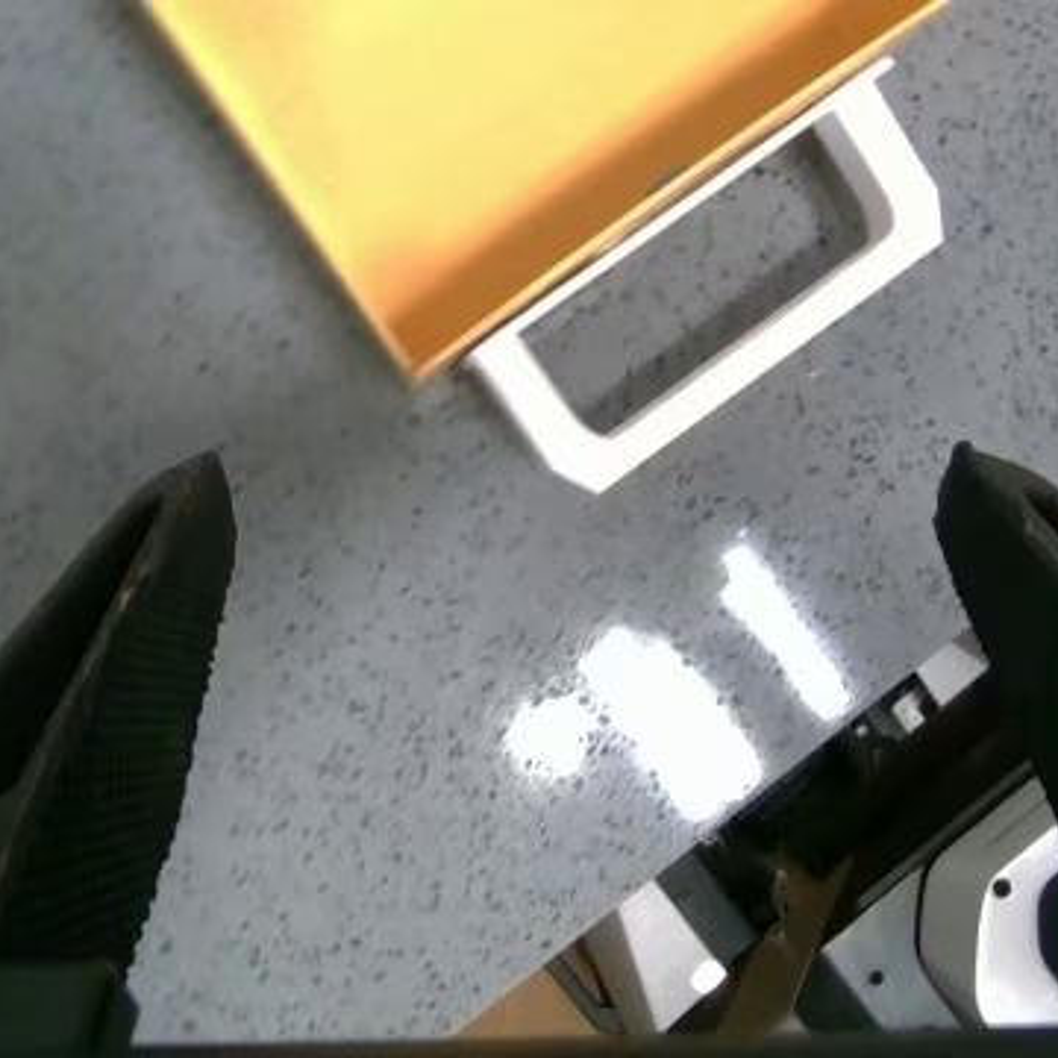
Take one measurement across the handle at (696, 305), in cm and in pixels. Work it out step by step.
Physical size ≈ 14.5 cm
Edges: (522, 430), (912, 151)
Size in the image = √((912 - 522)² + (430 - 151)²) = 480 px
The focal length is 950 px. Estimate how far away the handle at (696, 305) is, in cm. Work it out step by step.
Depth = focal length × physical size / size in the image = 950 × 14.5 / 480 = 28.7 cm
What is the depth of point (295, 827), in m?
0.31
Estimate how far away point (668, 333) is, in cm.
31.5
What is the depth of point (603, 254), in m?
0.26
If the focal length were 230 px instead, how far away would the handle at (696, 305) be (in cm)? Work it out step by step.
Depth = focal length × physical size / size in the image = 230 × 14.5 / 480 = 6.9 cm
